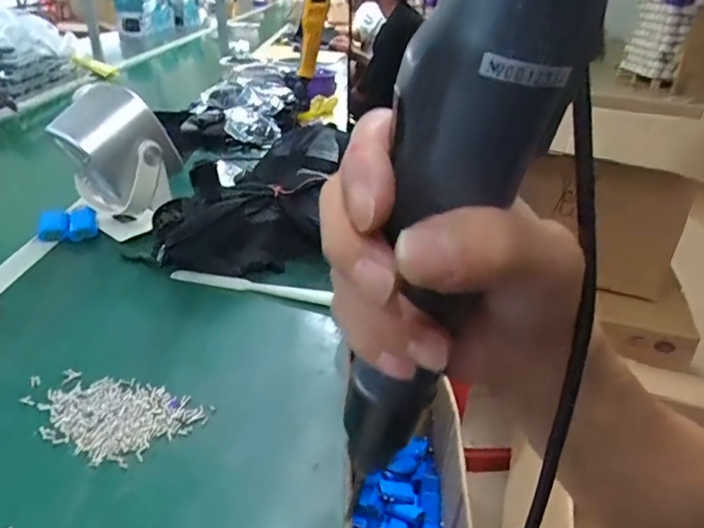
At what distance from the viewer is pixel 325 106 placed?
4.408 feet

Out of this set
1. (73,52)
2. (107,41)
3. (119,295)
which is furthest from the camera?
(107,41)

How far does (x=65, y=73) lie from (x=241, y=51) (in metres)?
0.812

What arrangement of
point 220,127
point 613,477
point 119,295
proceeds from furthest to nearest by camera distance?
point 220,127, point 119,295, point 613,477

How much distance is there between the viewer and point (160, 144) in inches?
27.25

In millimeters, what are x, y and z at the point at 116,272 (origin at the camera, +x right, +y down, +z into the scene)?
(-285, 11, 636)

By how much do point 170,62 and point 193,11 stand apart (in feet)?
0.915

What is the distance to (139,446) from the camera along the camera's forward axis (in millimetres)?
422

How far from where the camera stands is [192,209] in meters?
0.661

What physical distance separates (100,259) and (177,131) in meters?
0.484

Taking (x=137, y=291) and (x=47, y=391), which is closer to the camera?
(x=47, y=391)

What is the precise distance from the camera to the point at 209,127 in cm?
106.6

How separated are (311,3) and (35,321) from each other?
0.628 metres

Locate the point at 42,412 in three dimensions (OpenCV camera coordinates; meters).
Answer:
(-0.263, 0.126, 0.447)

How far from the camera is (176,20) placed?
2.503 m

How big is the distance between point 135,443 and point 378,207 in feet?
1.219

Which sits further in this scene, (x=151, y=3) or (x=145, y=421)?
(x=151, y=3)

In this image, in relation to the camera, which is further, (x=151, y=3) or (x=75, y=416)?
(x=151, y=3)

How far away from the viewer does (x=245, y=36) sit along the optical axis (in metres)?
2.139

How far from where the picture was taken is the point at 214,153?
3.456 ft

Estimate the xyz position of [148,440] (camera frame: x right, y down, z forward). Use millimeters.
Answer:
(-165, 143, 426)

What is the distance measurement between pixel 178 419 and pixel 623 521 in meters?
0.336

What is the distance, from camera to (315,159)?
0.872 meters
